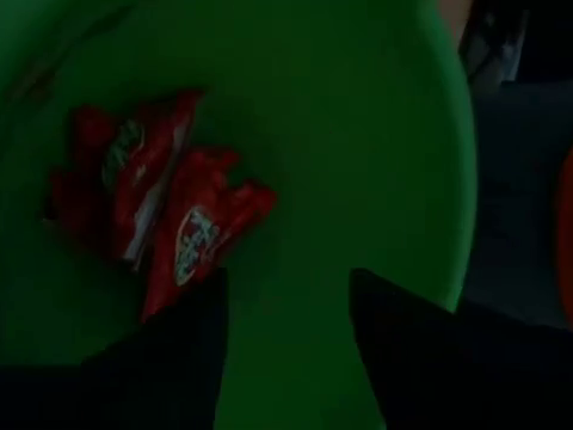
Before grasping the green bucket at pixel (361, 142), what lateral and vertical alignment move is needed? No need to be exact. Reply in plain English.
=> Slide 33 mm right and 30 mm up.
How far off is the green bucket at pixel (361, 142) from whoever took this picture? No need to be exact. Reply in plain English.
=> It's roughly 160 mm from the lens.
